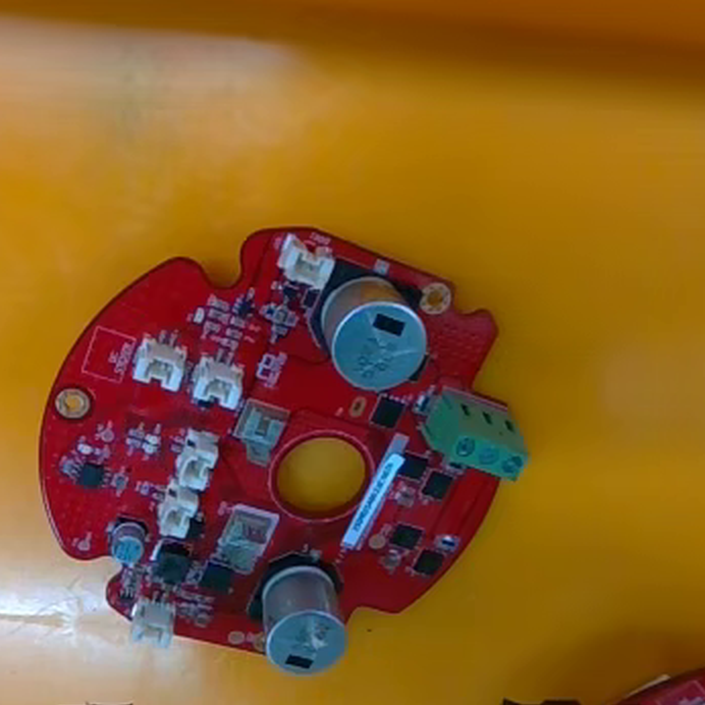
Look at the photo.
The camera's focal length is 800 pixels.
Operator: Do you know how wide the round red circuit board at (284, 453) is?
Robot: 9.2 centimeters
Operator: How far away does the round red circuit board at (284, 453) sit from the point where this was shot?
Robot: 15.7 centimeters
